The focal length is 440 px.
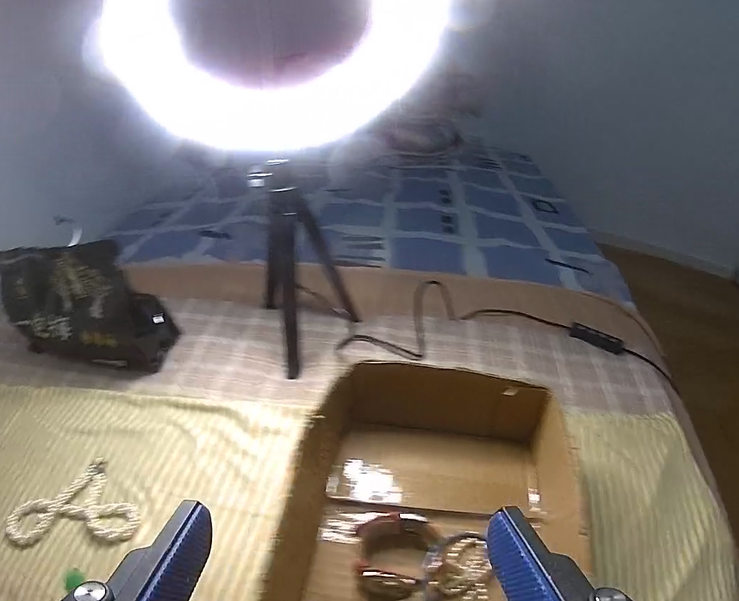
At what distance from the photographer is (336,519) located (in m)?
0.272

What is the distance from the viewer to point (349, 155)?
1110 millimetres

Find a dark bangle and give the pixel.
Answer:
(392,559)

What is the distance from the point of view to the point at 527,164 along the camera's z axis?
4.212 feet

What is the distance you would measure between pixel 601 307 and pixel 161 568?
0.601 m

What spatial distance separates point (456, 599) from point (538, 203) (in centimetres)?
91.5

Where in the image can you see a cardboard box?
(296,506)

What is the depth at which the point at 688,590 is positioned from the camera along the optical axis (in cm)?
20.6

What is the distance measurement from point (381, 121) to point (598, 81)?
2.970ft

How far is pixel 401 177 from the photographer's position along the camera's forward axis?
103.7 cm

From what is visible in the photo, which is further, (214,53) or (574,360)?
(574,360)

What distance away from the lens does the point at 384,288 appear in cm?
54.9

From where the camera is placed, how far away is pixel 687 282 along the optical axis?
1.428m

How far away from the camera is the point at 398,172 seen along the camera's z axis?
1.068 metres

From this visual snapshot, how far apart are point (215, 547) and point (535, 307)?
0.451 meters

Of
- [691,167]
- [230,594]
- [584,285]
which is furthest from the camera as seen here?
[691,167]

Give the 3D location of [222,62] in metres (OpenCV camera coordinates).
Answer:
(-0.117, -0.207, 0.316)

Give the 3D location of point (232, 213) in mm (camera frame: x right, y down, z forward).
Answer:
(-265, -180, 825)

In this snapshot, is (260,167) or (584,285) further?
(584,285)
